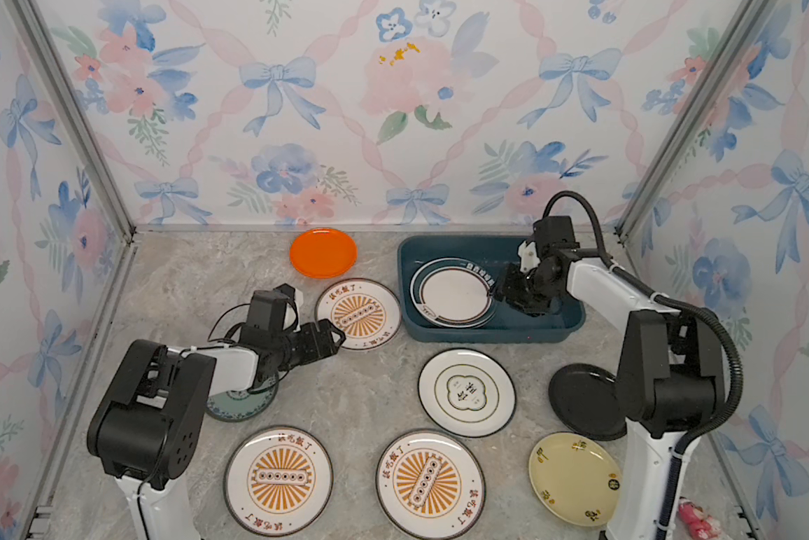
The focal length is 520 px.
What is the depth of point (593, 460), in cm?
88.3
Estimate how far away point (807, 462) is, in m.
0.774
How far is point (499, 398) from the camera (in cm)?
95.3
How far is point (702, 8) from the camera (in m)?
0.882
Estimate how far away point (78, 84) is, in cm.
98.6
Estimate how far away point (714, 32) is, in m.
0.912
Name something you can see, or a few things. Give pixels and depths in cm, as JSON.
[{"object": "orange plastic plate", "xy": [318, 253], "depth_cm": 118.3}, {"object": "pale yellow plate", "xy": [576, 479], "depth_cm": 86.2}, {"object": "small pink toy", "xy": [702, 527], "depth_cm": 79.3}, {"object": "white flower-outline plate", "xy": [463, 392], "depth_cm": 96.3}]
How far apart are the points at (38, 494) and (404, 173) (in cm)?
92.7
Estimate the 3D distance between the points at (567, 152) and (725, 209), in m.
0.306
